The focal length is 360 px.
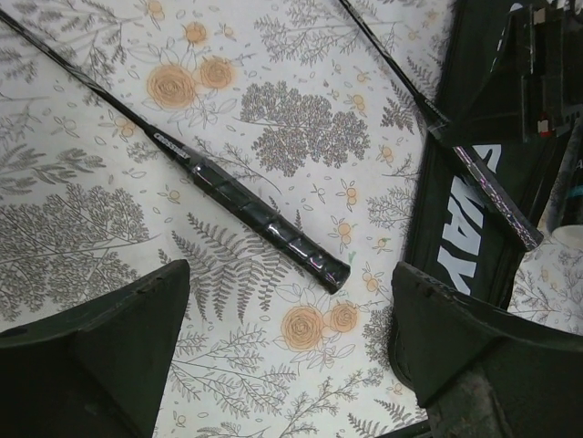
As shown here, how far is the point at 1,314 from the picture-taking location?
0.815 feet

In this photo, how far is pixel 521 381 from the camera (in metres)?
0.06

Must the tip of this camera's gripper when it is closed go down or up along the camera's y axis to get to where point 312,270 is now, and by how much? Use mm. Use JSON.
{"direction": "down", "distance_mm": 22}

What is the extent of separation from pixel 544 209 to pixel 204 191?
1.307ft

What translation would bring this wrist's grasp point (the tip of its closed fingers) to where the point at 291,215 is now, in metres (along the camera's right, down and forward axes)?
(0.000, -0.025, 0.175)

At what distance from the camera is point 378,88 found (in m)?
0.37

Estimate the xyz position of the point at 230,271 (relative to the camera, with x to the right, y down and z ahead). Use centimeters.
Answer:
(-5.3, 4.2, 30.2)

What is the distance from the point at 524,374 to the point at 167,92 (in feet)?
1.02

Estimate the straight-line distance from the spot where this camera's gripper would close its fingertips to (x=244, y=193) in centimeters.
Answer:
15.2

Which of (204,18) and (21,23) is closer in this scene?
(21,23)

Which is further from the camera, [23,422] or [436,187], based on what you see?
[436,187]

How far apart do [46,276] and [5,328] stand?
1.67 inches

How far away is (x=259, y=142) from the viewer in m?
0.32

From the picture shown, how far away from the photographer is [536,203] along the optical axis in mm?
418

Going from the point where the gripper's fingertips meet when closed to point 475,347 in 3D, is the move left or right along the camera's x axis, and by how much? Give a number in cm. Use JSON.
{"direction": "right", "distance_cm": 4.3}

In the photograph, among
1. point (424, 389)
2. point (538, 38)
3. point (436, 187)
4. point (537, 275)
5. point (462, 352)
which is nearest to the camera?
point (462, 352)

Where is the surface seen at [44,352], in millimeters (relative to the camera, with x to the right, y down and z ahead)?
(-44, 23, 62)

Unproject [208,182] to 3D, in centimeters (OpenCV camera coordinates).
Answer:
(-6.7, -3.2, 28.2)

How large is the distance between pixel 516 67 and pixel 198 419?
14.78 inches

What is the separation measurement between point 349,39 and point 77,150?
27.5 cm

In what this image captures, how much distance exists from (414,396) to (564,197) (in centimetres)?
31.1

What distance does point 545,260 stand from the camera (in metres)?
0.42

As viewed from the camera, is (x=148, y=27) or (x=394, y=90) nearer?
(x=148, y=27)

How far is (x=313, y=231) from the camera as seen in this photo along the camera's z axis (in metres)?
0.33

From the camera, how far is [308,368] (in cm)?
31.5

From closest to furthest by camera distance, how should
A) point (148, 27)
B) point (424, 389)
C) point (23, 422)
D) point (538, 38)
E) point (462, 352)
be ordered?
1. point (23, 422)
2. point (462, 352)
3. point (424, 389)
4. point (538, 38)
5. point (148, 27)

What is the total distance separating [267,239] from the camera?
29.9 cm
